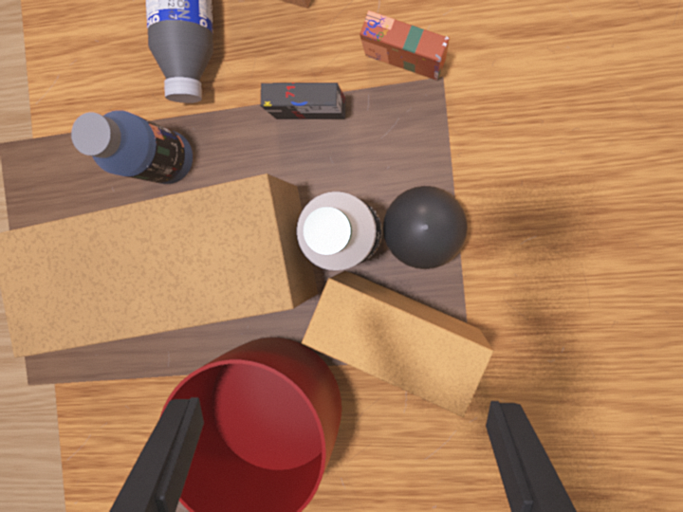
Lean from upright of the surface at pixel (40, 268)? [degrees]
90
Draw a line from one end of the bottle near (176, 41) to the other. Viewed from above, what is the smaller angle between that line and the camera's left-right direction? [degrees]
88
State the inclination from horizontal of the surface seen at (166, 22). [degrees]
2
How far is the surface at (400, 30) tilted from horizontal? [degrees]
0
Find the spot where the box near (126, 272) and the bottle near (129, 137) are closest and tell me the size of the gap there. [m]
0.026
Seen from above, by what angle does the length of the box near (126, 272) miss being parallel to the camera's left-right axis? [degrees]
11
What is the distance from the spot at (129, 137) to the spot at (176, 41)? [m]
0.094
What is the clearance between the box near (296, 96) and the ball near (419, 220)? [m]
0.084
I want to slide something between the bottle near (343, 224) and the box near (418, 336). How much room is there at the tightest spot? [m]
0.006
